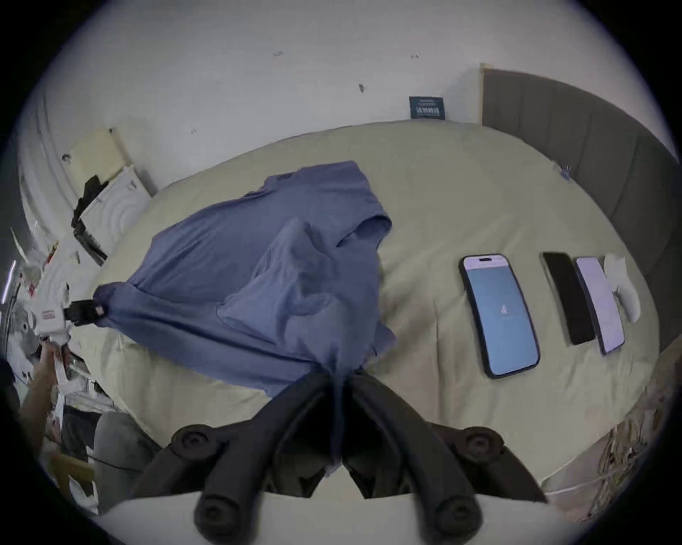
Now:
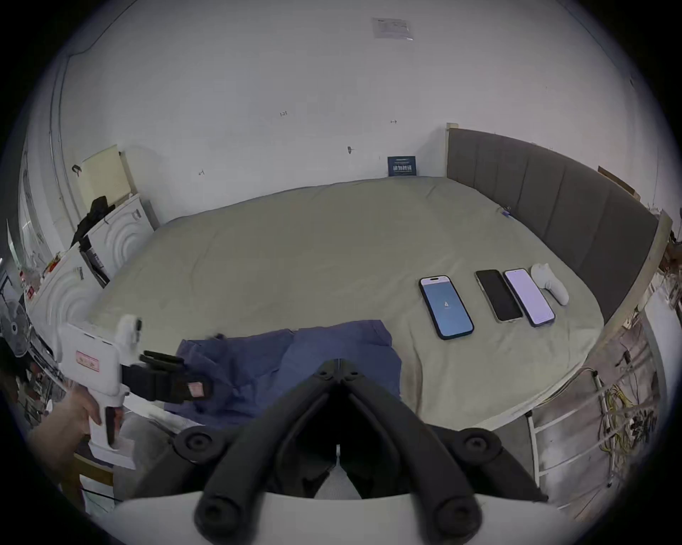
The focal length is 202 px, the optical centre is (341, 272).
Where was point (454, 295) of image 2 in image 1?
[515, 292]
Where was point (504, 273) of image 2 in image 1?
[576, 260]
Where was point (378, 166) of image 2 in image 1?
[397, 108]
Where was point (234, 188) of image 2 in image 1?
[231, 143]
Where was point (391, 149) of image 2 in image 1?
[413, 89]
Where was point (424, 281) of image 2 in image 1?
[469, 262]
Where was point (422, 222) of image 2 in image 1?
[459, 169]
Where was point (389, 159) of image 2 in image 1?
[411, 99]
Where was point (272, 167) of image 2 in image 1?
[271, 114]
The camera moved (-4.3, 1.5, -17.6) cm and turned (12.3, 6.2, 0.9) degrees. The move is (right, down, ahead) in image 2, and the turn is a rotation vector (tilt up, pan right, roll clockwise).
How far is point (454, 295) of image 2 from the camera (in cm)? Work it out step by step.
Match in image 1: (515, 292)
Lens distortion: too large to triangulate
Depth by eye ≈ 36.8 cm
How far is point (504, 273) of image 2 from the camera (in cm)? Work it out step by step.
Match in image 1: (576, 260)
Lens distortion: too large to triangulate
Depth by eye ≈ 38.4 cm
